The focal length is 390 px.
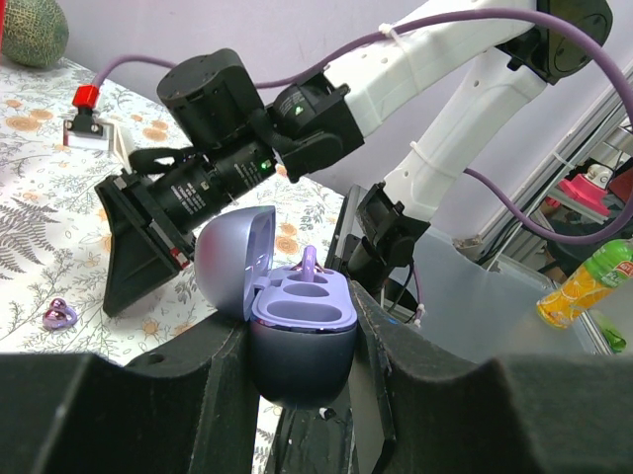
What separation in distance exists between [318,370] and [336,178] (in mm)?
744

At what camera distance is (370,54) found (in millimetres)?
335

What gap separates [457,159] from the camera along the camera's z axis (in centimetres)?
42.4

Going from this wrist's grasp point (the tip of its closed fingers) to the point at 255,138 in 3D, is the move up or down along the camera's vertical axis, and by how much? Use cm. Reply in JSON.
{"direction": "up", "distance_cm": 10.6}

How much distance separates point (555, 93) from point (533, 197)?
18.3 centimetres

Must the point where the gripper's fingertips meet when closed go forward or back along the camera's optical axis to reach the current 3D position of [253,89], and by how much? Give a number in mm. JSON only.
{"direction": "forward", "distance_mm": 160}

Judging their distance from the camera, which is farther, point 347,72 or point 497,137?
point 497,137

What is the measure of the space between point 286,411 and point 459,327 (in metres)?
0.342

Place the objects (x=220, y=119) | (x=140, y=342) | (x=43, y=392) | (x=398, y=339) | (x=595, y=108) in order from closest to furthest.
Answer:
(x=43, y=392), (x=398, y=339), (x=220, y=119), (x=140, y=342), (x=595, y=108)

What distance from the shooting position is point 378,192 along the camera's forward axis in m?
0.492

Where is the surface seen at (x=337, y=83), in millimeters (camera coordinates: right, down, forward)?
(25, -136, 334)

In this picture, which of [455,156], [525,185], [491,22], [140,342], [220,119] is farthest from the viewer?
[525,185]

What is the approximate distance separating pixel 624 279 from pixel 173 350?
0.780 metres

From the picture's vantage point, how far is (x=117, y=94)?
0.709m

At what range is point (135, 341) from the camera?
0.366 meters

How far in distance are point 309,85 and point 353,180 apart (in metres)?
0.470

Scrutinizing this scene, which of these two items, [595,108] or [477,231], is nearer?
[595,108]

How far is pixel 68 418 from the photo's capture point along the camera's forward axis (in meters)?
0.033

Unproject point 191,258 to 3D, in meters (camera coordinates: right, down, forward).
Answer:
(-0.103, 0.015, 0.339)

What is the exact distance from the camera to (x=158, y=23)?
0.707 metres

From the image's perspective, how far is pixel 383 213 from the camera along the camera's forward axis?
1.578 feet

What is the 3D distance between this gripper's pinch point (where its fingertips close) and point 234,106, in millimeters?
208

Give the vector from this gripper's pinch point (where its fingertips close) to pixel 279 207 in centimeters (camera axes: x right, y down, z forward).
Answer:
(-4.7, -7.2, 49.3)

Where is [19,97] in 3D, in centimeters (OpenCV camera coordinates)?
(-43.9, -21.7, 58.0)

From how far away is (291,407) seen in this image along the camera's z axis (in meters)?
0.094

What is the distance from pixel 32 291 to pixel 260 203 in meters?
0.342

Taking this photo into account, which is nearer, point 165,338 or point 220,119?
point 220,119
